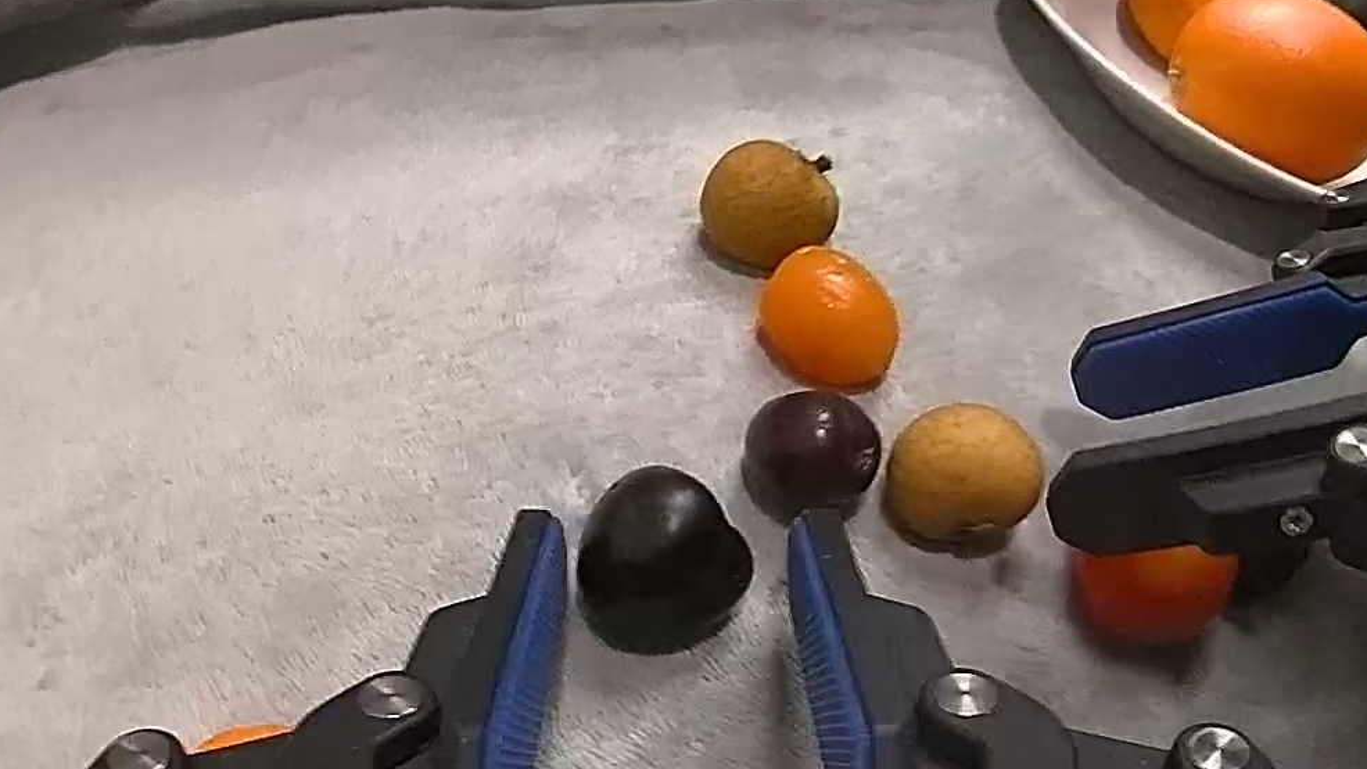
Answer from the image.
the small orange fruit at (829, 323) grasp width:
2.9 centimetres
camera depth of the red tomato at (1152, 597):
12.0 centimetres
